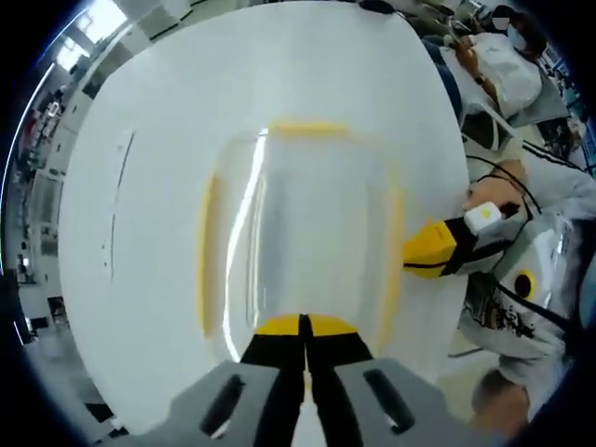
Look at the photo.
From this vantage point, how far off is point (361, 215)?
It's about 7.9 inches away.
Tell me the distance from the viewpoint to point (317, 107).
It's about 8.6 inches away.
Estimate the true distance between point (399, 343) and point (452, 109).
Around 13.7 inches.
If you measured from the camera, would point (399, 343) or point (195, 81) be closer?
Point (399, 343) is closer.
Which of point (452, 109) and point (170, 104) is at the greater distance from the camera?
Point (170, 104) is farther.
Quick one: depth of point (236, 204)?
8.4 inches or so.
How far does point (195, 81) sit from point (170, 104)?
2.4 inches
